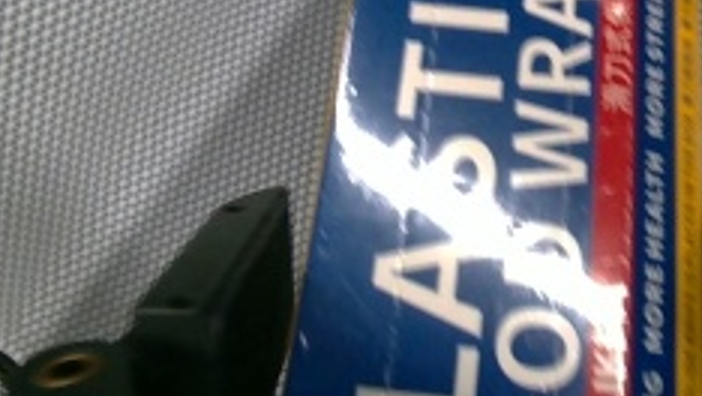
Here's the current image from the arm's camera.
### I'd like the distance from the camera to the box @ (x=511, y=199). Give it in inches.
3.3 in.

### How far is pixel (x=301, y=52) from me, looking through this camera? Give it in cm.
23.1 cm.

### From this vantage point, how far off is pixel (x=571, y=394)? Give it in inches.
3.0 in.

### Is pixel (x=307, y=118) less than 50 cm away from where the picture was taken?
Yes.

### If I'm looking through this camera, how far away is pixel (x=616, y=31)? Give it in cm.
9.0 cm.

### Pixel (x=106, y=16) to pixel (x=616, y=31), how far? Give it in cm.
21.8 cm.

